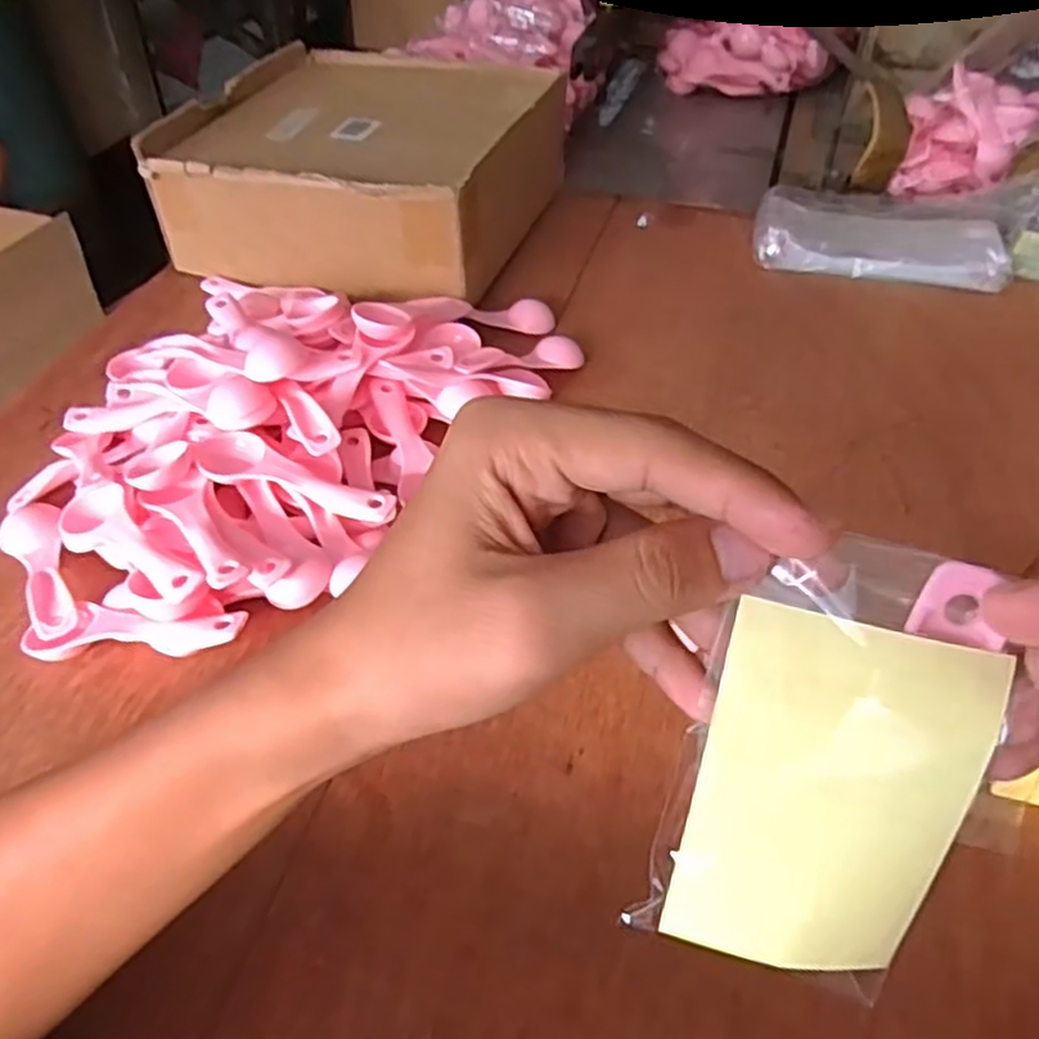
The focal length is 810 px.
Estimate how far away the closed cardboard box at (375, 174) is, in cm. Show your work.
Edges: (132, 144), (561, 185)
Real size ≈ 35.9 cm
Apparent size = √((561 - 132)² + (185 - 144)²) = 431 px
Depth = focal length · real size / apparent size = 810 · 35.9 / 431 = 67.5 cm
